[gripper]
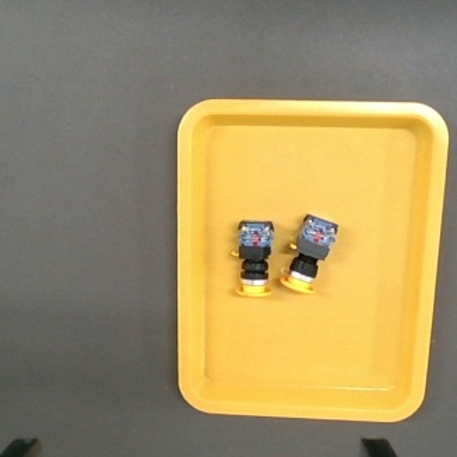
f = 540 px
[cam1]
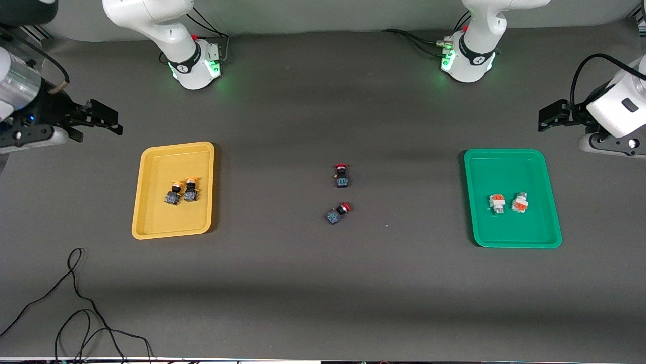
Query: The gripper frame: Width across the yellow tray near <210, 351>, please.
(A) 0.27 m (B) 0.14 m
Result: A
